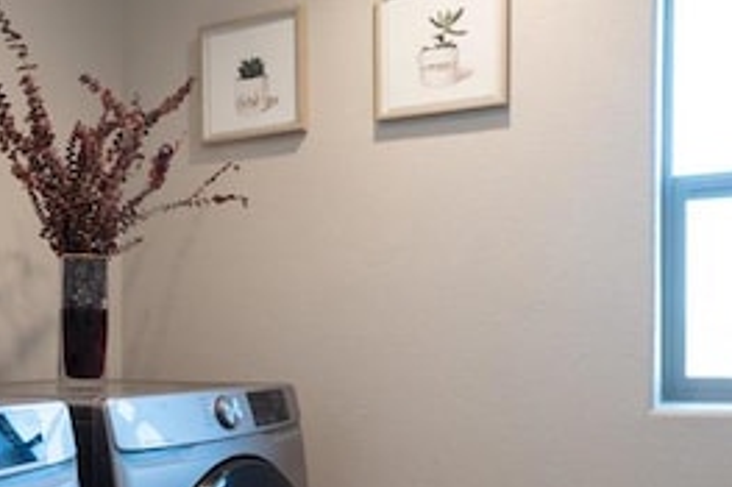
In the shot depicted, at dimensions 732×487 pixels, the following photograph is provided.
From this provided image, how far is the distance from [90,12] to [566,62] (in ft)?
4.40

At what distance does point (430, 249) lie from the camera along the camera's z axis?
189 centimetres

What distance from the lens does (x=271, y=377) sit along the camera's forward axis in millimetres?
2015

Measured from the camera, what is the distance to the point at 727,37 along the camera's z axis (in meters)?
2.00

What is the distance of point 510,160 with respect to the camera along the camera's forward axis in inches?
72.8

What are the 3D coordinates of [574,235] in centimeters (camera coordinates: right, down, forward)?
(48, 0, 177)

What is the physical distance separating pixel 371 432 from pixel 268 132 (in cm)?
86

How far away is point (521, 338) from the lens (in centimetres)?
178

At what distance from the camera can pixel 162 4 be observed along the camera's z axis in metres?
2.31

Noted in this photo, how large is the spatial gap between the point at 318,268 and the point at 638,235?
790 mm

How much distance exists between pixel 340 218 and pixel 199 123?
0.53 metres

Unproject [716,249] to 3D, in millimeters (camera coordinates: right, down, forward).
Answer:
(862, 32, 1917)

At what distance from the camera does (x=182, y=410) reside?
1.24 metres

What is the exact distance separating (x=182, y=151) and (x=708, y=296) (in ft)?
4.84

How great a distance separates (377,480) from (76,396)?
3.02 ft

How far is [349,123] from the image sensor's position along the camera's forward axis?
2016 mm

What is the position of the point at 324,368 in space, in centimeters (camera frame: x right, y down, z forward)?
(-12, 35, 196)

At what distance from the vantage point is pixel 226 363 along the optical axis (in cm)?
207
